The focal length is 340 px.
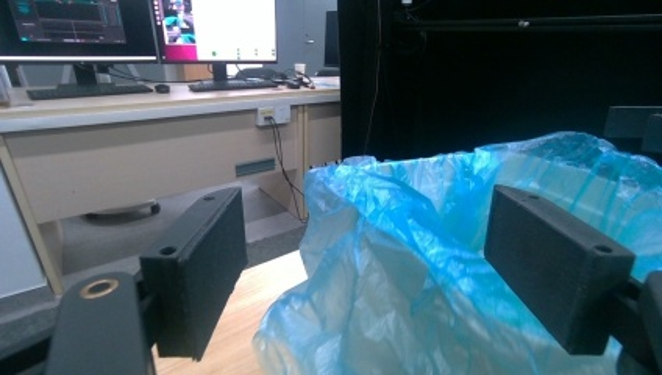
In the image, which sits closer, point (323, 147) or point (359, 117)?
point (359, 117)

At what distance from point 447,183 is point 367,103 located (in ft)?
4.424

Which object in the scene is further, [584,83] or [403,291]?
[584,83]

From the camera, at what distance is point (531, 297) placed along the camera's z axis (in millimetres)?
86

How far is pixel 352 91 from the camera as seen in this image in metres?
1.507

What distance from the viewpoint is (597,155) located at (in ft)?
0.751

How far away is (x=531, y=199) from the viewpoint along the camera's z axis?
3.63 inches

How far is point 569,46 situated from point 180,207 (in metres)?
2.016

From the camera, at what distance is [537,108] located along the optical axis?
121.5 cm

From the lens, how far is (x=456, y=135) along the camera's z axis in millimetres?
1516

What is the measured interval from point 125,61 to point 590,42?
182.0 cm

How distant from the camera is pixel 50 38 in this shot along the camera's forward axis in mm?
1369

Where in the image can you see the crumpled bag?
(436,258)

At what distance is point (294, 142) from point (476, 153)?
153.7cm

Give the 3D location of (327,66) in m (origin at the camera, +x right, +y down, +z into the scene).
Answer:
(-0.022, -0.850, 2.385)

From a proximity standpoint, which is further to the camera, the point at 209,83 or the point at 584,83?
the point at 209,83

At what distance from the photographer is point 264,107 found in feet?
5.166

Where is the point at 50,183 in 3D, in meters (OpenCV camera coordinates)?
(-1.019, -0.012, 1.222)
